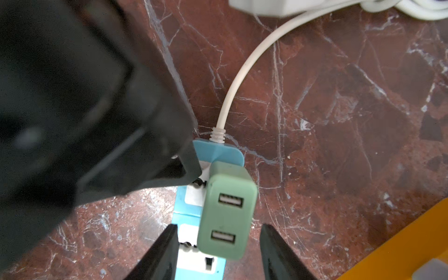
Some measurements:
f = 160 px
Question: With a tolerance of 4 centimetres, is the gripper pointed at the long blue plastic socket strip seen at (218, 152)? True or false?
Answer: True

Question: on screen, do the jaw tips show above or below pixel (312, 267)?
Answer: Above

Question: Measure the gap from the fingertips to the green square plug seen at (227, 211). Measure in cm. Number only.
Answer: 2.5

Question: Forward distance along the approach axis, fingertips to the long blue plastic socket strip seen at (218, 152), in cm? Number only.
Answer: 4.3

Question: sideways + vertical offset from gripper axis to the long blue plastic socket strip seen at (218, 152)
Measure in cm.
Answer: 0.2 to the left and 2.6 up

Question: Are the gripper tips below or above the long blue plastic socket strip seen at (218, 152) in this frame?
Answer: Below

